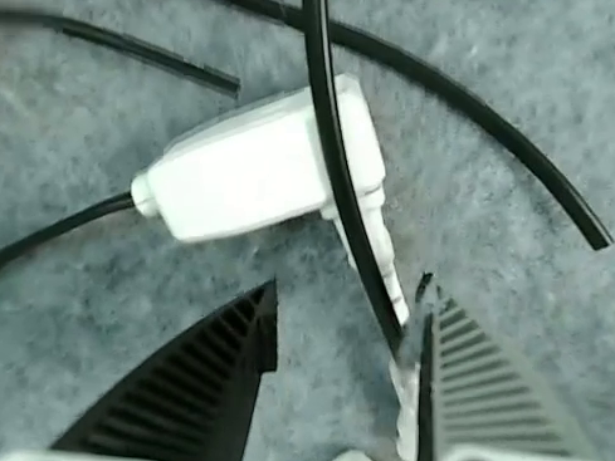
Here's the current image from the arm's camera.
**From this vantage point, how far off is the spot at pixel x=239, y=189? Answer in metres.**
~0.107 metres

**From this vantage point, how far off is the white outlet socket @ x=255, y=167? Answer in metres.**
~0.105 metres

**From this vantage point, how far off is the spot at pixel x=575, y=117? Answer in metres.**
~0.136 metres

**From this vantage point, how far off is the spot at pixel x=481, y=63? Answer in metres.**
~0.133 metres

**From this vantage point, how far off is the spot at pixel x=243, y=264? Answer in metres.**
~0.152 metres

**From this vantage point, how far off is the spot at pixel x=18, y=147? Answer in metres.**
~0.144 metres

